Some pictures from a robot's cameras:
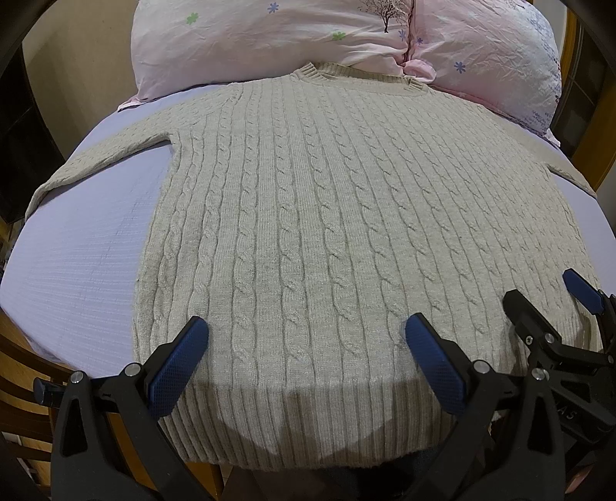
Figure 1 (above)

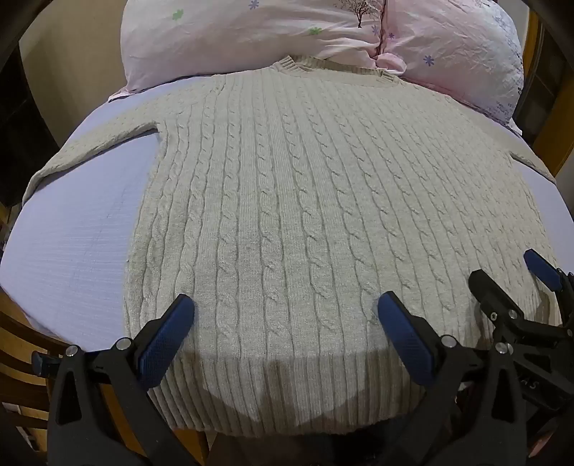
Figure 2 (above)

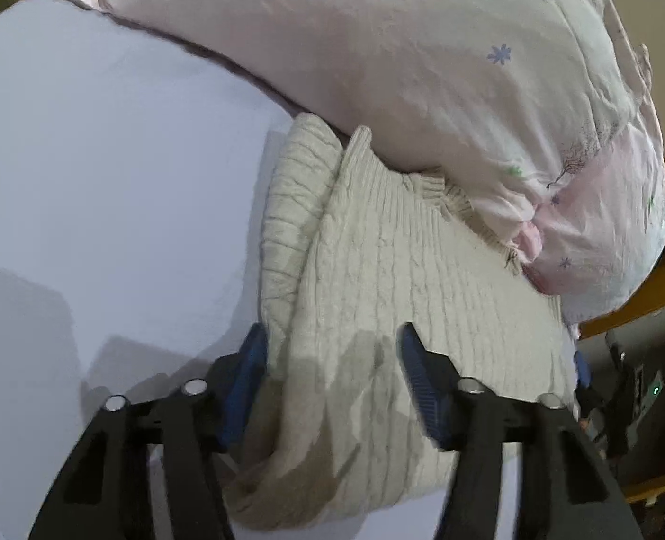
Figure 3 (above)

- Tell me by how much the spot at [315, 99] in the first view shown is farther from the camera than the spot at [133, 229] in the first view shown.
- Around 0.095 m.
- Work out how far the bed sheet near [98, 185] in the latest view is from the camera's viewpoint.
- Around 0.084 m.
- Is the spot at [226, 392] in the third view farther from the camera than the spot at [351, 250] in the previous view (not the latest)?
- No.
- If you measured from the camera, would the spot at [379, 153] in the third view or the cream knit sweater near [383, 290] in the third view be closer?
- The cream knit sweater near [383, 290] in the third view.
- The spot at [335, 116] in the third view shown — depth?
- Around 0.185 m.
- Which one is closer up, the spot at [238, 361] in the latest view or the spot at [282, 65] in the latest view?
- The spot at [238, 361] in the latest view.
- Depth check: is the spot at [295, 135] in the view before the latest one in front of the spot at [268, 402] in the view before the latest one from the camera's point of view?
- No.
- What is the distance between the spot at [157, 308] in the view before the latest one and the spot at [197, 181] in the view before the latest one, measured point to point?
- Around 0.091 m.
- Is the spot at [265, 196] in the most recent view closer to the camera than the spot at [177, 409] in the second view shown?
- No.
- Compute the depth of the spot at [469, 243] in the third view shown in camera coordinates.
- Around 0.252 m.
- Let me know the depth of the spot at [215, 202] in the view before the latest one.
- Around 0.136 m.
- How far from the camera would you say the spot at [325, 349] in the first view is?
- Around 0.100 m.
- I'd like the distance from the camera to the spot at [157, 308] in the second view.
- Around 0.100 m.
